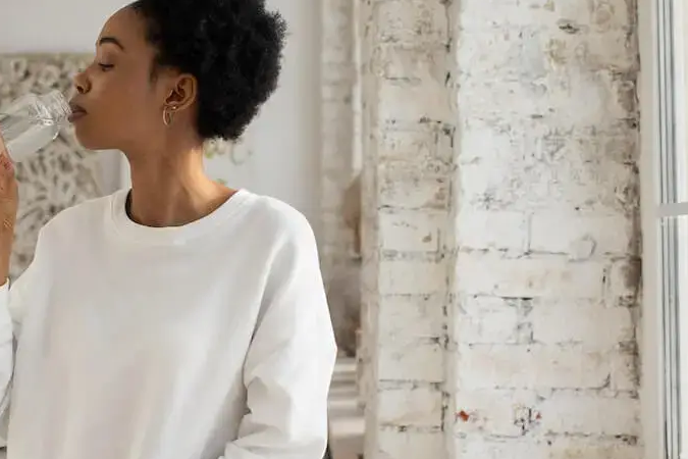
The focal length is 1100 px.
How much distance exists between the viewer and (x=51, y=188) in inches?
201

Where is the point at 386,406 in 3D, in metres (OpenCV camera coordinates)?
(0.09, 0.37, 2.30)

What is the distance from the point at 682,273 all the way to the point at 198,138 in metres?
0.97

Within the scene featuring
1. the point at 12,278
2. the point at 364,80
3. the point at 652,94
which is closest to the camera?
the point at 652,94

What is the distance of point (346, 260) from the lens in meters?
4.86

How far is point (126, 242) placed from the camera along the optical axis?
1.40m

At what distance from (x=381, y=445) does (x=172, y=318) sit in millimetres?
1044

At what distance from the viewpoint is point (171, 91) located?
4.60 feet

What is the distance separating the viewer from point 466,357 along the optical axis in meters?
2.17

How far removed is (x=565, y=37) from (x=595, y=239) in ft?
1.30

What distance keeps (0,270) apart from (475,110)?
1093 mm

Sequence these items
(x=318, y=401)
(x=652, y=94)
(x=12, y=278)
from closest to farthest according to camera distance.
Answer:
(x=318, y=401) → (x=652, y=94) → (x=12, y=278)

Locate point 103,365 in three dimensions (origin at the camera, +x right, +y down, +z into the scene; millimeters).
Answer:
(-299, 169, 1354)

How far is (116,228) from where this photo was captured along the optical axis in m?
1.42

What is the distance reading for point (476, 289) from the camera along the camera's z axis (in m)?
2.16

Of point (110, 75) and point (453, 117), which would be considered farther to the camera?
point (453, 117)

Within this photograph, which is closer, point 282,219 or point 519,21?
point 282,219

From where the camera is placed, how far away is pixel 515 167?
217 cm

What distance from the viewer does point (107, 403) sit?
135 cm

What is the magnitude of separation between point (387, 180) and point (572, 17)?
1.59ft

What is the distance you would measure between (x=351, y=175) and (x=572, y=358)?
3009mm

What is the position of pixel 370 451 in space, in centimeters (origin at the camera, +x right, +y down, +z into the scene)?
(6, 48, 240)

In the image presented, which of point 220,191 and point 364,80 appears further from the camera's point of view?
point 364,80
